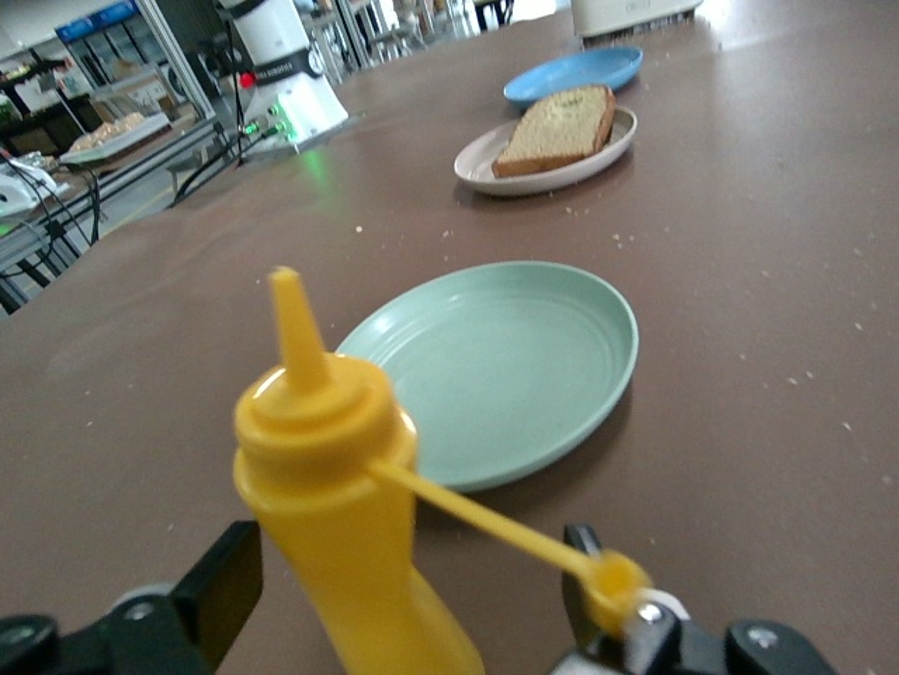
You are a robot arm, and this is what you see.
[request] Give the lateral move that would center the gripper on the mint-green plate at x=507, y=357. Roughly is fine.
[reply] right 48 mm
[request] Can you tell how far the yellow squeeze bottle at x=323, y=415 is from the camera? Roughly is fine.
[reply] about 124 mm
[request] Which direction along the image's vertical axis must the gripper shift to point at the yellow squeeze bottle at x=323, y=415?
[reply] up
[request] Can you confirm the yellow squeeze bottle at x=323, y=415 lies to the right of the end effector? Return a boolean.
[reply] false
[request] In gripper-forward terms, how far away is the mint-green plate at x=507, y=357 from the tips? Roughly is fine.
[reply] about 189 mm
[request] Which one, up or down in the camera frame, makes the tool point straight at the mint-green plate at x=507, y=357?
[reply] up
